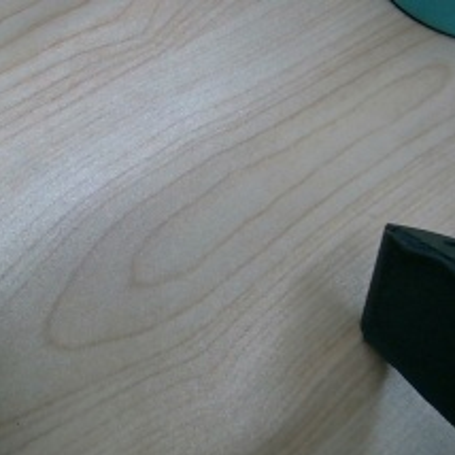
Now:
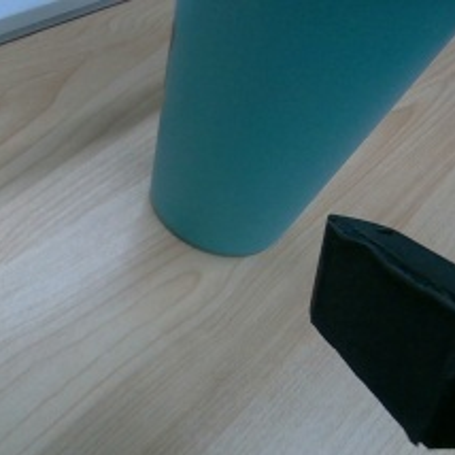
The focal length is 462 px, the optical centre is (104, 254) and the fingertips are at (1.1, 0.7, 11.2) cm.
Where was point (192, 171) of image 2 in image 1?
out of view
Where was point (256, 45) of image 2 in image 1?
out of view
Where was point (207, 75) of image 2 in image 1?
out of view
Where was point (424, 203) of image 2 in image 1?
out of view
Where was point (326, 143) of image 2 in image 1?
out of view
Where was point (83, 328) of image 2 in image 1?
[293, 131]
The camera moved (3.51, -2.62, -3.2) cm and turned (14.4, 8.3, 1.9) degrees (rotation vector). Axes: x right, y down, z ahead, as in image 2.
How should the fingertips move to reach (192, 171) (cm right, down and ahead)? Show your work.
In image 1: out of view, so can't triangulate
Depth ≈ 15.7 cm
Right of the camera = (x - centre x) × depth / focal length = (192 - 104) × 15.7 / 462 = 3.0 cm
Down from the camera = (y - centre y) × depth / focal length = (171 - 254) × 15.7 / 462 = -2.8 cm
Offset = (right, down, depth) - fingertips = (3.0, -2.8, 15.7) - (1.1, 0.7, 11.2) = (1.9, -3.5, 4.5) cm
Would closing now pinch that exact spot? no
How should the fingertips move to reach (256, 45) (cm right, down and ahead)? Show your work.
In image 1: out of view, so can't triangulate
Depth ≈ 11.6 cm
Right of the camera = (x - centre x) × depth / focal length = (256 - 104) × 11.6 / 462 = 3.8 cm
Down from the camera = (y - centre y) × depth / focal length = (45 - 254) × 11.6 / 462 = -5.2 cm
Offset = (right, down, depth) - fingertips = (3.8, -5.2, 11.6) - (1.1, 0.7, 11.2) = (2.7, -5.9, 0.4) cm
Would closing now pinch that exact spot? no
